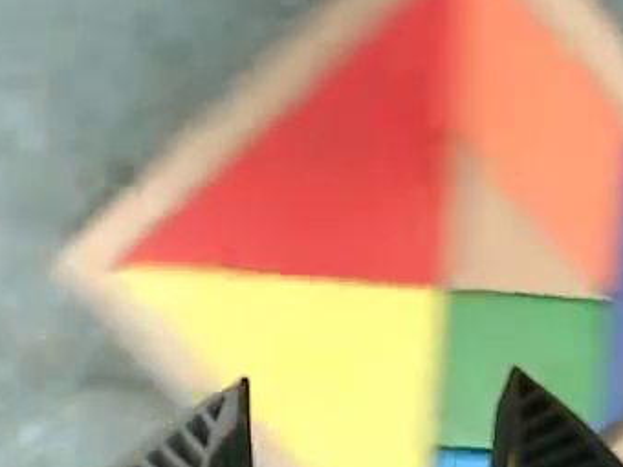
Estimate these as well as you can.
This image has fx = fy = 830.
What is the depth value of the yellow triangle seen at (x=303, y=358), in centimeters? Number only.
18
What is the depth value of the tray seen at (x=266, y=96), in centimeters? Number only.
16
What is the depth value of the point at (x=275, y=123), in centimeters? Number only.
16
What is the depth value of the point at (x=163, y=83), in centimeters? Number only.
18
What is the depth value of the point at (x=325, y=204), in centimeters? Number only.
17
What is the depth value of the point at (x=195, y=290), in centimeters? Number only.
18
